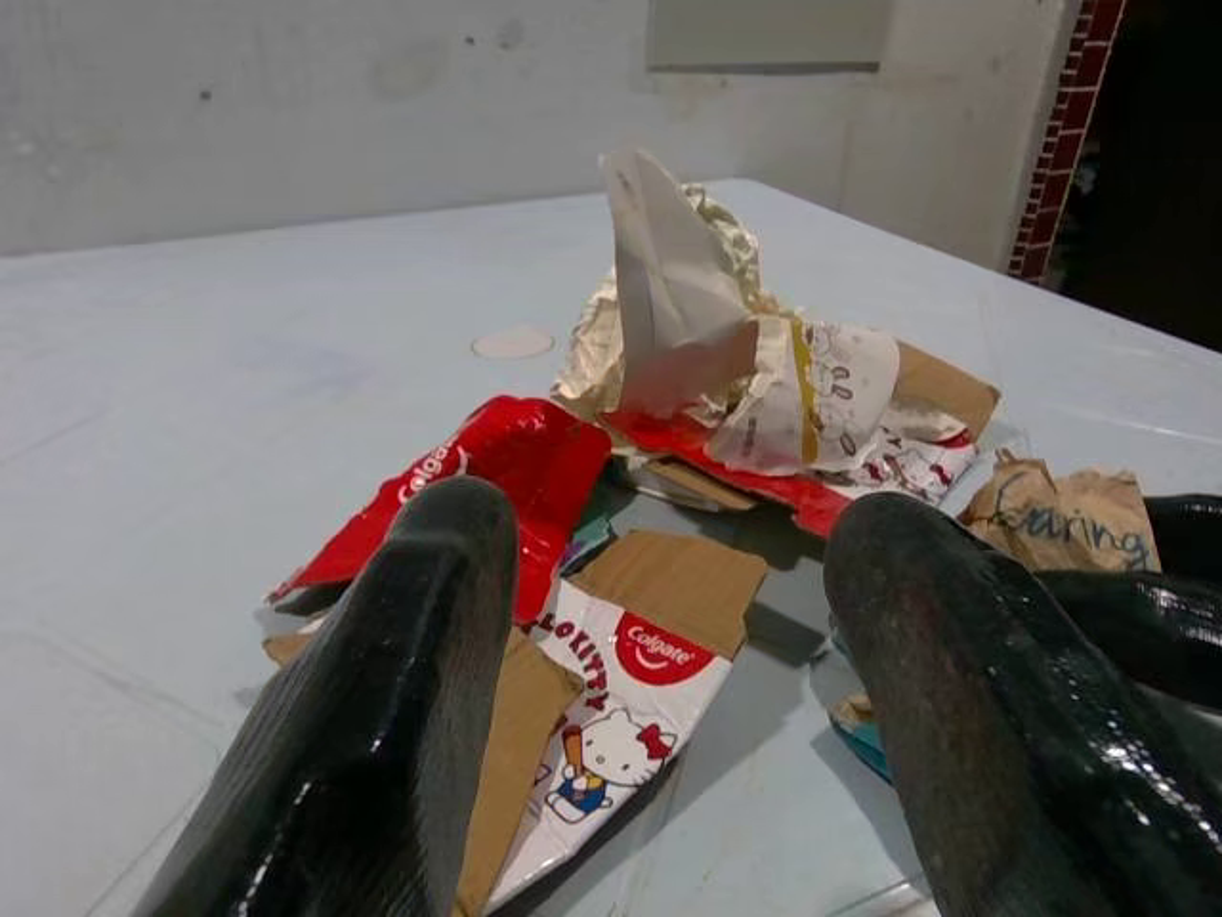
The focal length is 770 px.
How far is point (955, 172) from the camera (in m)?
0.97
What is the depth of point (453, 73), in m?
0.79
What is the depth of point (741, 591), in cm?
21.8
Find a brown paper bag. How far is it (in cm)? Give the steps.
Pixel: (1083, 520)
Opposite edges: (971, 503), (1152, 531)
Apparent size = sqrt((1152 - 971)**2 + (531 - 503)**2) = 183 px
True size ~ 5.0 cm
Distance from the camera = focal length * true size / apparent size = 770 * 5.0 / 183 = 21.0 cm
